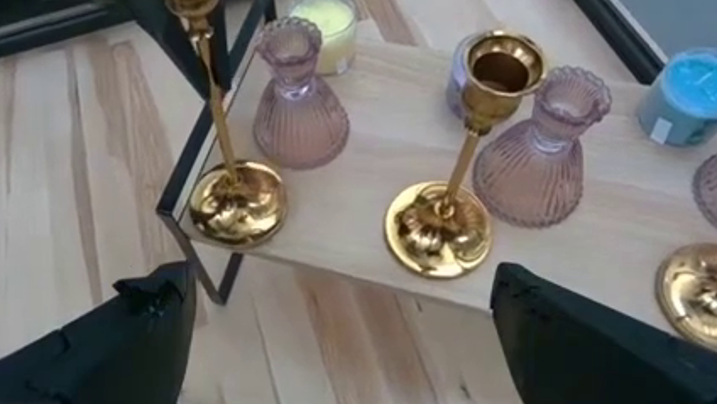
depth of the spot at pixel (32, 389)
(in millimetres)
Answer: 55
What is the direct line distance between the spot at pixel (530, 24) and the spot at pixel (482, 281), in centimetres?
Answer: 40.3
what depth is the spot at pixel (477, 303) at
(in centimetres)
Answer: 34.1
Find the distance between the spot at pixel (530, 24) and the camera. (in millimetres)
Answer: 641
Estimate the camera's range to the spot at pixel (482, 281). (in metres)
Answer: 0.347
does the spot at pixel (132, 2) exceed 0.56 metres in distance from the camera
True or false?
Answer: False.
